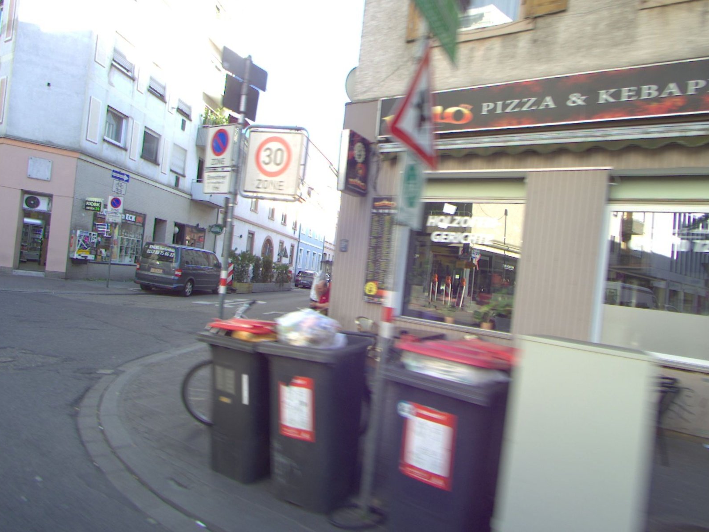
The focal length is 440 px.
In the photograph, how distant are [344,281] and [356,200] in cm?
134

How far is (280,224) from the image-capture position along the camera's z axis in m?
39.0

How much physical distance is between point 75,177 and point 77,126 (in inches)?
69.9

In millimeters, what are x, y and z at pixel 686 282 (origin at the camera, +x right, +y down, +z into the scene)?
(7107, 332, 9182)

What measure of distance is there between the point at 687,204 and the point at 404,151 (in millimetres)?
4516

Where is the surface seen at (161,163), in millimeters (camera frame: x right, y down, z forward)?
(-9198, -4713, 21262)

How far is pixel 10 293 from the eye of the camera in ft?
41.6

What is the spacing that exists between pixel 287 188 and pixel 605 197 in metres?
4.06

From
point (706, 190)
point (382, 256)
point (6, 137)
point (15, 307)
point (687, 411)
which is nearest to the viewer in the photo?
point (687, 411)

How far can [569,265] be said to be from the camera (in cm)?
564

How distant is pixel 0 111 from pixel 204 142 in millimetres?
14455

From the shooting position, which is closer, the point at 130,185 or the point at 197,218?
the point at 130,185

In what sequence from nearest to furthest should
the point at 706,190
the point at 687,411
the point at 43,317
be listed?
the point at 687,411 → the point at 706,190 → the point at 43,317

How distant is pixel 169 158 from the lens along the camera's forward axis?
21.8 metres

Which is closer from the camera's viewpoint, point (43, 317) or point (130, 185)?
point (43, 317)

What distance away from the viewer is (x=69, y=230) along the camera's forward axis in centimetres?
1624

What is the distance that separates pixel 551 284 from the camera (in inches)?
227

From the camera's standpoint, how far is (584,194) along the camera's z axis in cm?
561

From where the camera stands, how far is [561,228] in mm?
5725

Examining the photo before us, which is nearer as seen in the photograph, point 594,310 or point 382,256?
point 594,310

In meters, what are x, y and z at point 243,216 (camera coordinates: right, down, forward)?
(-7.77, -3.36, 31.05)

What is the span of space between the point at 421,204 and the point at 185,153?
23.0m

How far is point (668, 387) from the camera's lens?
4.95 m
